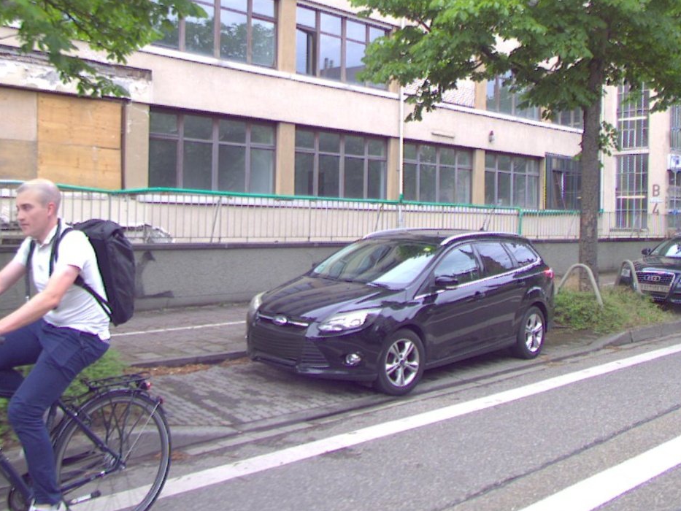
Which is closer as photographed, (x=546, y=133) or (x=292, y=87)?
(x=292, y=87)

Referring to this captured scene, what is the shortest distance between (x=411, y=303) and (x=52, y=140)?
48.2 ft

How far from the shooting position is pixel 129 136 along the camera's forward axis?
2015cm

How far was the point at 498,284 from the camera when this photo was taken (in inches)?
327

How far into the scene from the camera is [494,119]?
33.5 metres

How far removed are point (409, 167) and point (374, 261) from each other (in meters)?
27.2

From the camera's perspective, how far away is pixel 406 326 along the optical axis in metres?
7.32

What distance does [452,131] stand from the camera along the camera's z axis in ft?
102

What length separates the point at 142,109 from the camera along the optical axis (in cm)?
2039

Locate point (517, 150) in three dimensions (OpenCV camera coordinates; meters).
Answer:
(8.23, -4.76, 34.94)

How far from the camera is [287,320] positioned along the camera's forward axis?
6.90 metres

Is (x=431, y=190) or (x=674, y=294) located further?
(x=431, y=190)

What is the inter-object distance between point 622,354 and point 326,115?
1779cm

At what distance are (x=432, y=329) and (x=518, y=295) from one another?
5.55 ft

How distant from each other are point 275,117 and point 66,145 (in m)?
7.49

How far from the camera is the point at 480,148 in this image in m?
32.8

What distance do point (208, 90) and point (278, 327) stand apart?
53.7 ft

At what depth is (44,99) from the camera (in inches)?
723

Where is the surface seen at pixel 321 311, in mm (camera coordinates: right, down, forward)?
(-187, 500, 6809)

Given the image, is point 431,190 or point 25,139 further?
point 431,190

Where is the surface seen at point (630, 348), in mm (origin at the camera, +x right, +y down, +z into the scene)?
(3671, 1134, 9825)

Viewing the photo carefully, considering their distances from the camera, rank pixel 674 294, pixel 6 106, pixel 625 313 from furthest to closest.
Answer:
pixel 6 106 → pixel 674 294 → pixel 625 313

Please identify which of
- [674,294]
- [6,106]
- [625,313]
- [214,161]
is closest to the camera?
[625,313]
